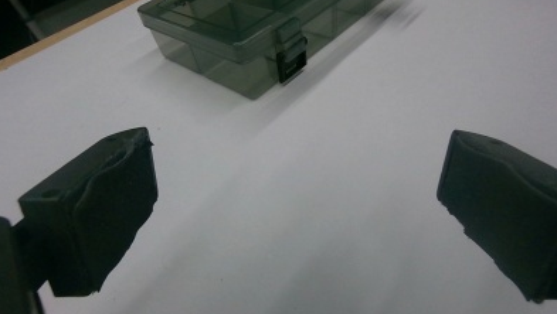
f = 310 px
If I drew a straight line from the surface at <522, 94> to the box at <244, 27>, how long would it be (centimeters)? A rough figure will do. 18
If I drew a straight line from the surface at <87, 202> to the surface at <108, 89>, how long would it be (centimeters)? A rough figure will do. 24
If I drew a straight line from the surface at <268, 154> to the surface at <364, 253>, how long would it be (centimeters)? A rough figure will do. 8
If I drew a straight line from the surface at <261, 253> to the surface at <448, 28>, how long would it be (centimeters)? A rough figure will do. 23
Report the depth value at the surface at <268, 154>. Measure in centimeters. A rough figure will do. 18
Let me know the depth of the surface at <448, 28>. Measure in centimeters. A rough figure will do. 25
